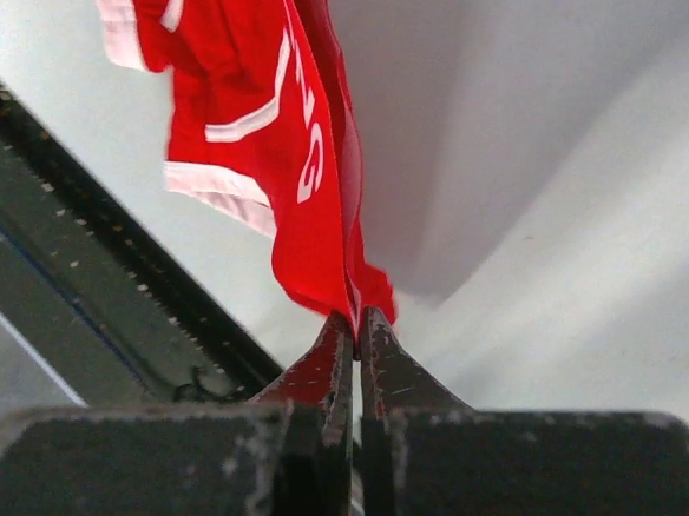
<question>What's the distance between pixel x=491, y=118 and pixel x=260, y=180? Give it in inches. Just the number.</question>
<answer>5.3</answer>
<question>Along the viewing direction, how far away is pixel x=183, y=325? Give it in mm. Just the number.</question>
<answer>362</answer>
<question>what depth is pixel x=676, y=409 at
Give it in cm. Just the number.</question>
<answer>26.9</answer>
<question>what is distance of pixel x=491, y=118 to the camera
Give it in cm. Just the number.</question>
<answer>26.8</answer>
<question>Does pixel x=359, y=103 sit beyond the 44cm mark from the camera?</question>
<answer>No</answer>
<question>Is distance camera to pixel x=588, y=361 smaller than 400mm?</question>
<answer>Yes</answer>
